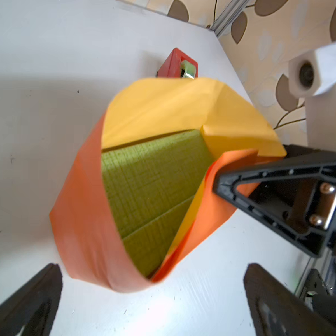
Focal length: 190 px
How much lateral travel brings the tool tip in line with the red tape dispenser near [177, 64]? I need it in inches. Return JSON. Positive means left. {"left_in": -1.8}
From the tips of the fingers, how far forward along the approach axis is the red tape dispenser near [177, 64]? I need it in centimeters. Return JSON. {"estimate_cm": 31.8}
